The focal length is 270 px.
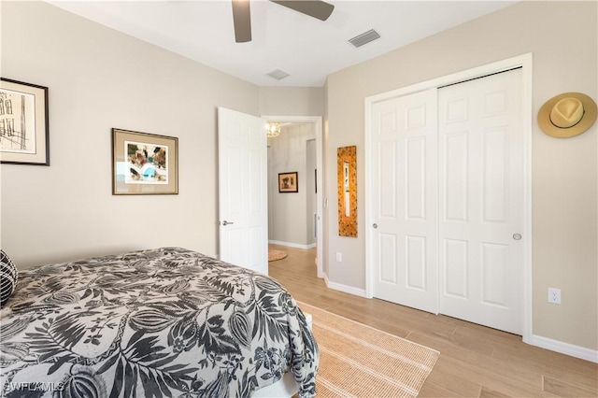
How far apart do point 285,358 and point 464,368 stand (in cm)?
138

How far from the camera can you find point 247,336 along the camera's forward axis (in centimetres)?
117

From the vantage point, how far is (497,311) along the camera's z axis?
2.33 meters

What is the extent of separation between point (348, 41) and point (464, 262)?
2.40 m

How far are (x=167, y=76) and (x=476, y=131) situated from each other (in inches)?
120

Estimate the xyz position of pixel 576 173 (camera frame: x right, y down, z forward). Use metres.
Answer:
(2.00, -0.19, 1.93)

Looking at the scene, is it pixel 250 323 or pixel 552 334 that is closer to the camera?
pixel 250 323

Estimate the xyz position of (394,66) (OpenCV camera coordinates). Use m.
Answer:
(1.01, -1.40, 2.84)

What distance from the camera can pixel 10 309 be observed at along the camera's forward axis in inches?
42.7

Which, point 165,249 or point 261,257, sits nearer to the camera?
point 165,249

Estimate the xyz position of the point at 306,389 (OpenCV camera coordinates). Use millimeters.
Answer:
(39, 923, 1301)

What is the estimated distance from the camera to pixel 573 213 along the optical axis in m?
1.95

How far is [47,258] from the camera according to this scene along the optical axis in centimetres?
204

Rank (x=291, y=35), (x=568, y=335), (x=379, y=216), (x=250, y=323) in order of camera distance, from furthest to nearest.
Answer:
(x=379, y=216) → (x=291, y=35) → (x=568, y=335) → (x=250, y=323)

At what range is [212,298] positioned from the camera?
1217 millimetres

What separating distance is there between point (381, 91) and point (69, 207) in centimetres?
312

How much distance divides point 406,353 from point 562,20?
107 inches

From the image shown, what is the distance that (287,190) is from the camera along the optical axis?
6305 millimetres

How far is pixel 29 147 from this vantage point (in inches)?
77.0

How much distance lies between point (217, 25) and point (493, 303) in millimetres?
3459

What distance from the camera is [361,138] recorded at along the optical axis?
3109 millimetres

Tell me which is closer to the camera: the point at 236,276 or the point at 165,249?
the point at 236,276

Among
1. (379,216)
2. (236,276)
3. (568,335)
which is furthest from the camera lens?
(379,216)
